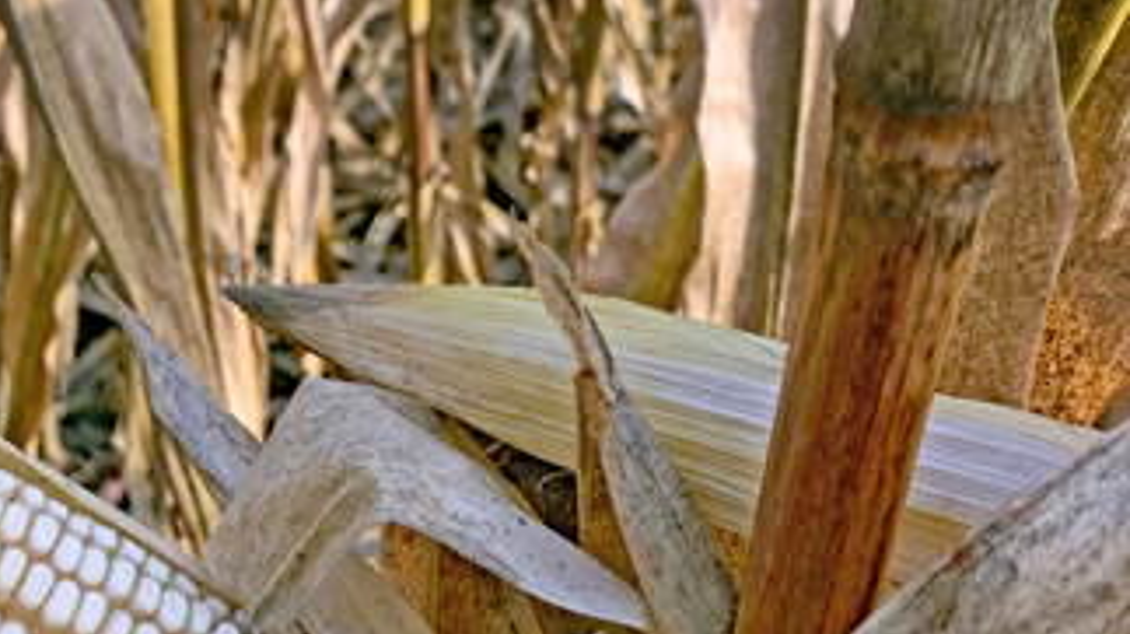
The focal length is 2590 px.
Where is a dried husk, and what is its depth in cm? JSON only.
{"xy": [666, 383], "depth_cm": 45.4}
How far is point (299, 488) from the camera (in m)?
0.449
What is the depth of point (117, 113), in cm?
63.4
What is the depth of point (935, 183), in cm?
33.1
